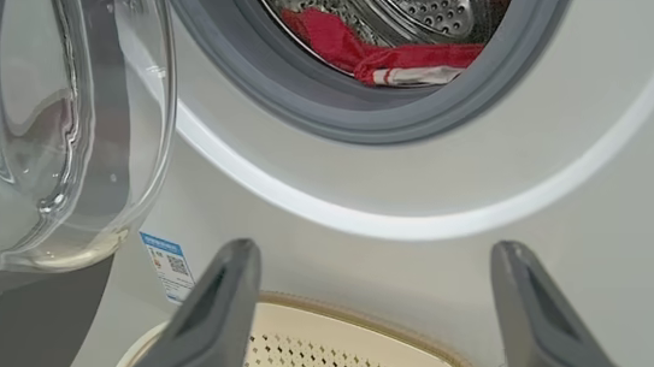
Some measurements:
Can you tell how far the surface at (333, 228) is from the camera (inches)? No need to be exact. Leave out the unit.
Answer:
19
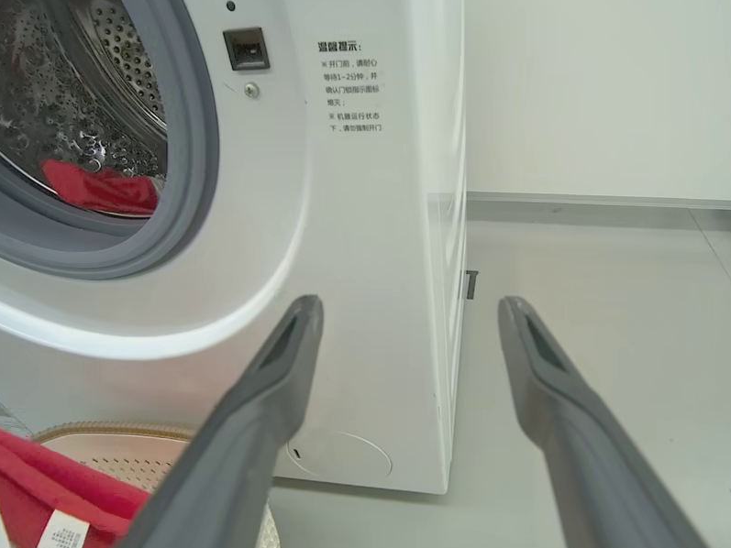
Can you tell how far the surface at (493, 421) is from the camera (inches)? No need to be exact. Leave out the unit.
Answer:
22
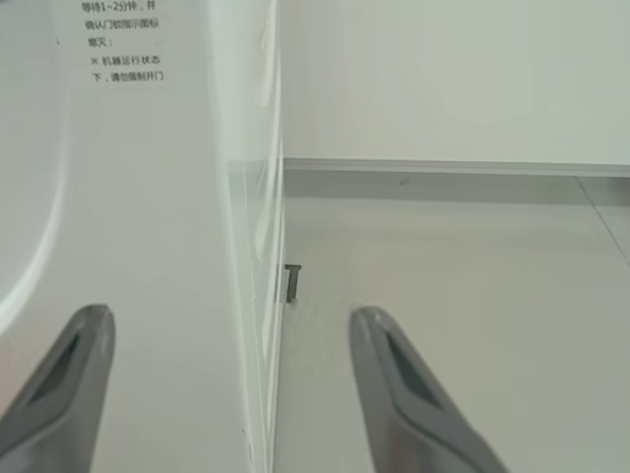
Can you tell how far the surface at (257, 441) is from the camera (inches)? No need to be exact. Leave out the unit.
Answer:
15
